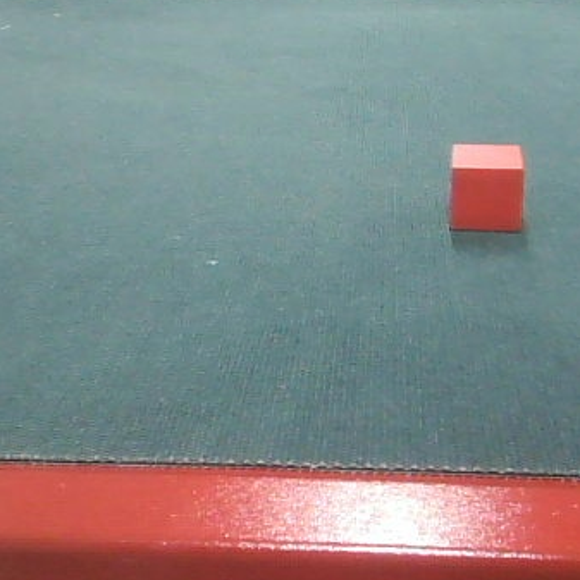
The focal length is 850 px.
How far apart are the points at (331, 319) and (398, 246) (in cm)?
7.4
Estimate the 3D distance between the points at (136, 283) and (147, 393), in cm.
8.9
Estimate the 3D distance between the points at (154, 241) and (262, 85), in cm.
30.4
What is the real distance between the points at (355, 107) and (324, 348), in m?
0.340
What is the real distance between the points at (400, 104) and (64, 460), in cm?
43.4
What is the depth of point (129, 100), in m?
0.673
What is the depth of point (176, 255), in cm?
41.9
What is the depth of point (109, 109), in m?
0.651
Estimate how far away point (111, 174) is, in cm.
52.1
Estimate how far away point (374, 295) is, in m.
0.376
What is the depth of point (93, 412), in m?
0.301
